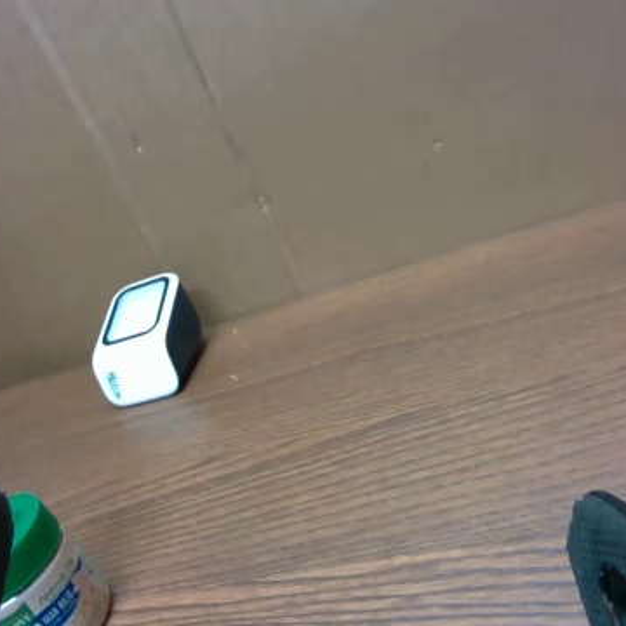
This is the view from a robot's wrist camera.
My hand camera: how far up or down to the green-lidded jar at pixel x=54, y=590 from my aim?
down: 199 mm

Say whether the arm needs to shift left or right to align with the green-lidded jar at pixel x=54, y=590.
left

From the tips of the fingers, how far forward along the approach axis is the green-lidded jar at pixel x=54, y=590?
145 mm

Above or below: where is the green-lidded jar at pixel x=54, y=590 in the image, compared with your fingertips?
below

